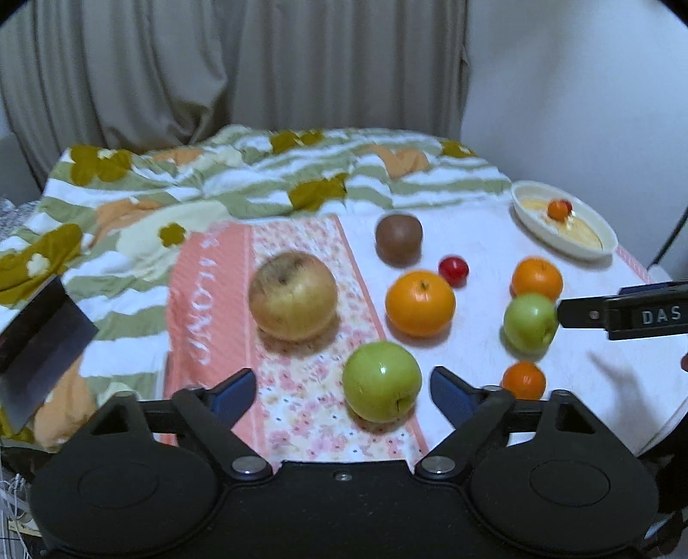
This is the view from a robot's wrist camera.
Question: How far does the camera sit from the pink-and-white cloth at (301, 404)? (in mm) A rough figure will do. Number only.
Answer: 225

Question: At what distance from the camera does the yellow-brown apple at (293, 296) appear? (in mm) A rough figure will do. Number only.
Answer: 226

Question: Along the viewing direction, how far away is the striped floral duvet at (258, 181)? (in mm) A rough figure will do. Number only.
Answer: 829

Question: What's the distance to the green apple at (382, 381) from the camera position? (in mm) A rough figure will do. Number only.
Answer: 192

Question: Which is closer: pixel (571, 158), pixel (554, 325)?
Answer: pixel (554, 325)

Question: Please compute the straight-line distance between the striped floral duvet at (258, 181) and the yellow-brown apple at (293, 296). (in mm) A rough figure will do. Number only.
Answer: 716

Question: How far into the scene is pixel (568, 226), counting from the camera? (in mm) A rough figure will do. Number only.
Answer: 430

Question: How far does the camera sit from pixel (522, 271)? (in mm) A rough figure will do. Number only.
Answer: 291

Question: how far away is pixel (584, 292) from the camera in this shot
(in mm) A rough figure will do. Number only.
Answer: 324

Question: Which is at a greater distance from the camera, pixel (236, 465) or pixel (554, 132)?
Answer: pixel (554, 132)

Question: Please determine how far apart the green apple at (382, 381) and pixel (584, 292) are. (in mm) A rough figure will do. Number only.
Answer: 316

